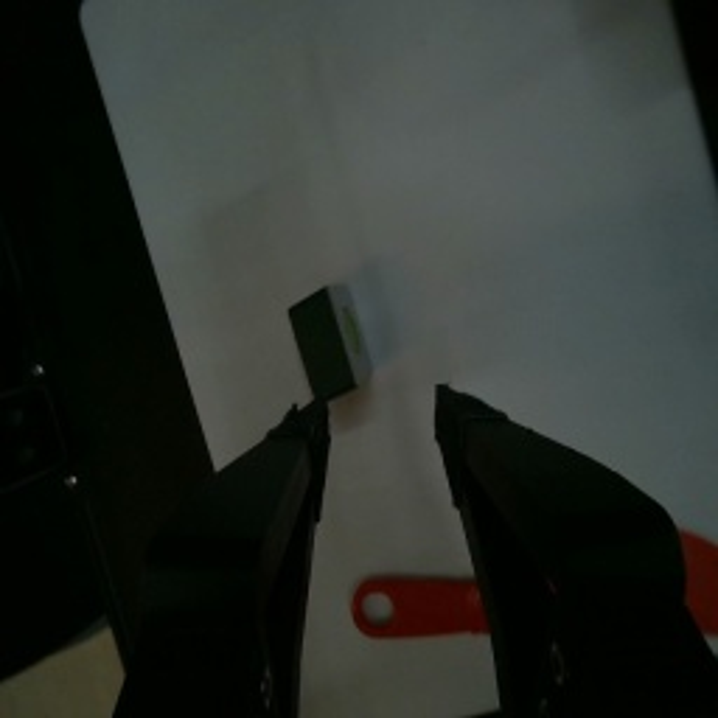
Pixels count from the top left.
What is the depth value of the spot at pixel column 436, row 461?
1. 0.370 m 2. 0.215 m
2
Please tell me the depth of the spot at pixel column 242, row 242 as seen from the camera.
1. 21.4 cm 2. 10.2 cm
1
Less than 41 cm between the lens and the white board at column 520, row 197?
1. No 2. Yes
2
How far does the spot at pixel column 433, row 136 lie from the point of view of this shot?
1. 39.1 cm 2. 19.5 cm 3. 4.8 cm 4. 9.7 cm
2
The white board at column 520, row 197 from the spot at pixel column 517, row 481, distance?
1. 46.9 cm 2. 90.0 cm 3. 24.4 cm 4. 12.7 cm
4
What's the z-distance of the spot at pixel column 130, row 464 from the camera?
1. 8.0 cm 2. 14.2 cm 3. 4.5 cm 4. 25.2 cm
4
